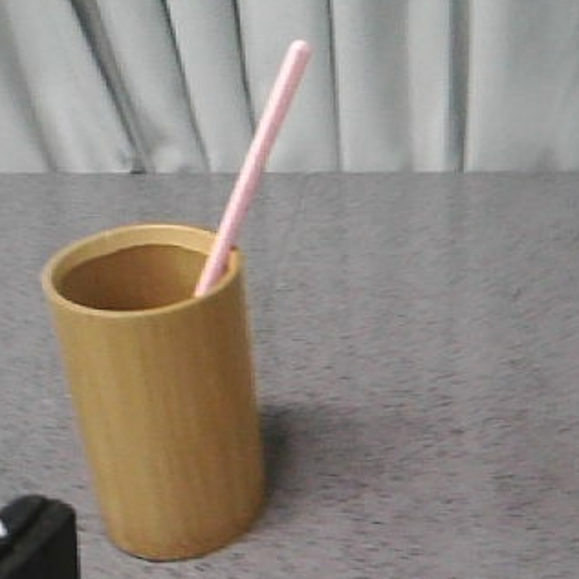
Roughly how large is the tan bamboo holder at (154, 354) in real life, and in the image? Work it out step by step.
Physical size ≈ 15.0 cm
Edges: (131, 226), (212, 548)
Size in the image = √((212 - 131)² + (548 - 226)²) = 332 px
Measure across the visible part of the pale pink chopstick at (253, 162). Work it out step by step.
Physical size ≈ 10.9 cm
Edges: (200, 296), (303, 41)
Size in the image = √((303 - 200)² + (296 - 41)²) = 275 px
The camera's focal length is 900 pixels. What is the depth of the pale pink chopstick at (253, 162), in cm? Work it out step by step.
Distance = focal length × physical size / size in the image = 900 × 10.9 / 275 = 35.7 cm
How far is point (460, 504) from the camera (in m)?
0.43
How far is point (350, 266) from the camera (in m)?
0.65
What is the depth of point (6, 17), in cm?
77.4
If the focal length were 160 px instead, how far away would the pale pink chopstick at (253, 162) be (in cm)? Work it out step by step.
Distance = focal length × physical size / size in the image = 160 × 10.9 / 275 = 6.3 cm
